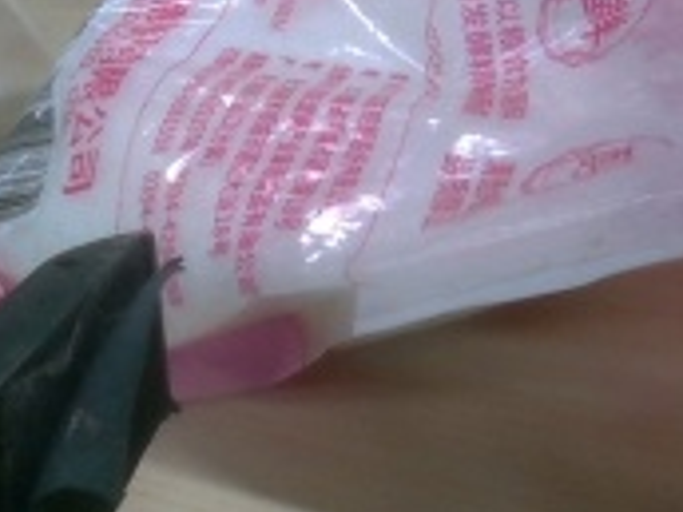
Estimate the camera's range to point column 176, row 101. approximately 14.4 centimeters
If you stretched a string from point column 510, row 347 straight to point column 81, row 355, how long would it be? approximately 9.4 centimeters
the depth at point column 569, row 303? approximately 15.7 centimeters
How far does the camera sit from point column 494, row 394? approximately 15.2 centimeters
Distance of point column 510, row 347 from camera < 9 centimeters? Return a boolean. false
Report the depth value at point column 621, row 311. approximately 15.3 centimeters
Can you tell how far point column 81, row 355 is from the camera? approximately 8.0 centimeters
